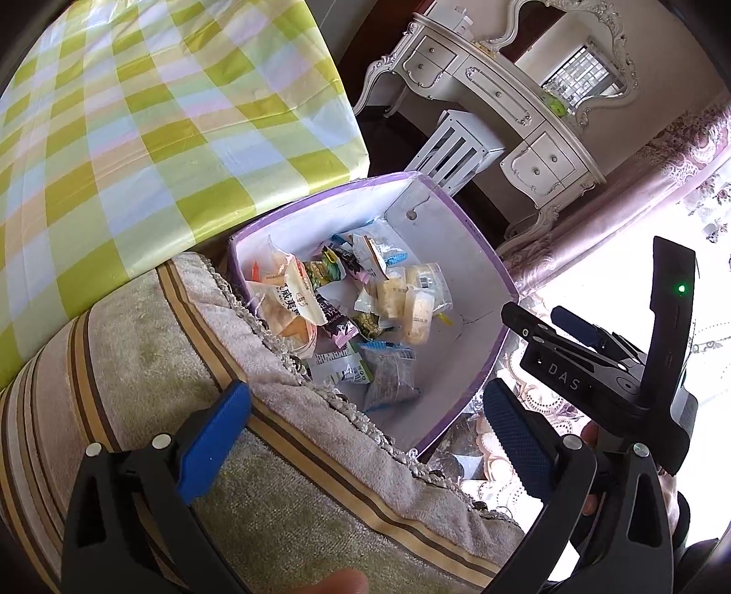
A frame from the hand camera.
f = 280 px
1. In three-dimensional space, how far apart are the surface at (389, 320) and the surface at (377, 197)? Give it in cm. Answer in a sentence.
The straight-line distance between the surface at (389, 320) and the surface at (377, 197) is 16.8 centimetres.
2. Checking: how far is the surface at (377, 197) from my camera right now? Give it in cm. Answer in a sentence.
The z-distance from the camera to the surface at (377, 197) is 37.0 centimetres.
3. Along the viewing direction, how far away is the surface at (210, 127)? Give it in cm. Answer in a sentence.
Along the camera's viewing axis, the surface at (210, 127) is 20.7 centimetres out.
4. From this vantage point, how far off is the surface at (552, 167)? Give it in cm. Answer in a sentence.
Measured from the camera, the surface at (552, 167) is 90.8 centimetres away.
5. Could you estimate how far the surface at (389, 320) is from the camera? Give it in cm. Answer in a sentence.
The camera is separated from the surface at (389, 320) by 35.0 centimetres.
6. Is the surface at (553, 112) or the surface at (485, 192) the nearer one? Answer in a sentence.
Of the surface at (553, 112) and the surface at (485, 192), the lower depth value goes to the surface at (553, 112).
